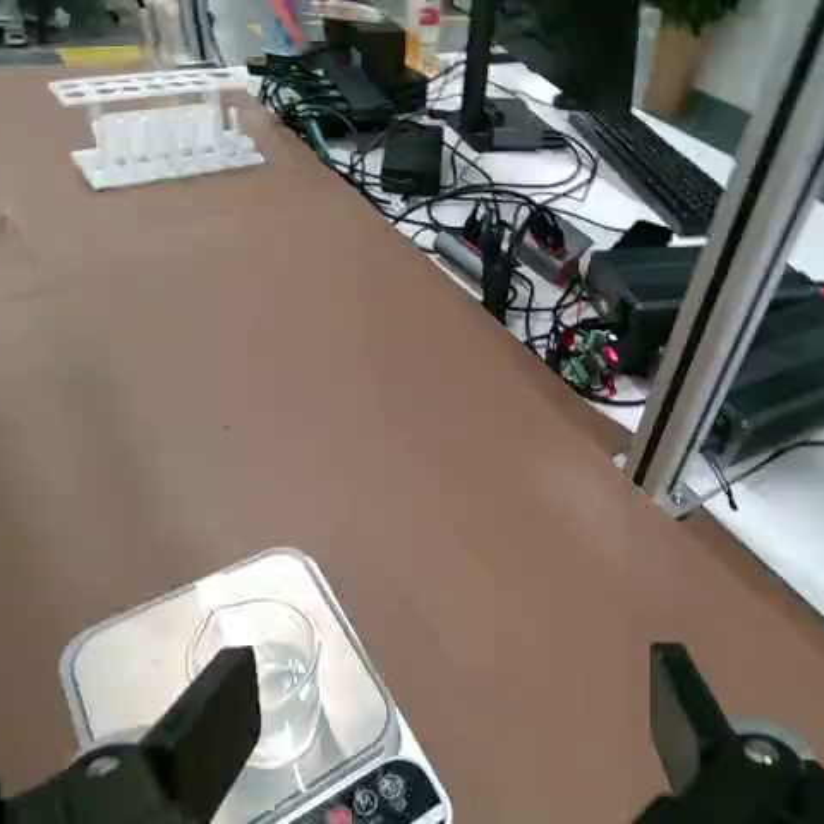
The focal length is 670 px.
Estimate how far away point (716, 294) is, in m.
0.423
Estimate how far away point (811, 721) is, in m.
0.426
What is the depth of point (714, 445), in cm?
59.7
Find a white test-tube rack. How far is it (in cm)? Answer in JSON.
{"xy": [175, 141], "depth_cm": 85.4}
